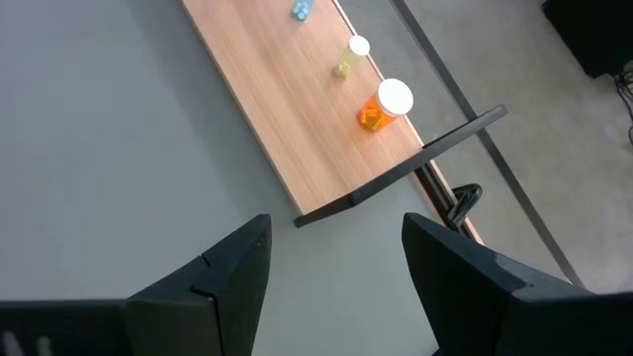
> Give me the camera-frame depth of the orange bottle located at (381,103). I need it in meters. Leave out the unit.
0.362
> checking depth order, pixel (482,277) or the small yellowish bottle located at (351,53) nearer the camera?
pixel (482,277)
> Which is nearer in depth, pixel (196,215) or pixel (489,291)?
pixel (489,291)
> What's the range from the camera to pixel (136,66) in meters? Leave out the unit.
0.398
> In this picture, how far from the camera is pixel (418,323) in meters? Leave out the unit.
0.422
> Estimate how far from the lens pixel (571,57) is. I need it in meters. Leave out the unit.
1.959
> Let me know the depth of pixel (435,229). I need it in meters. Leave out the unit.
0.090
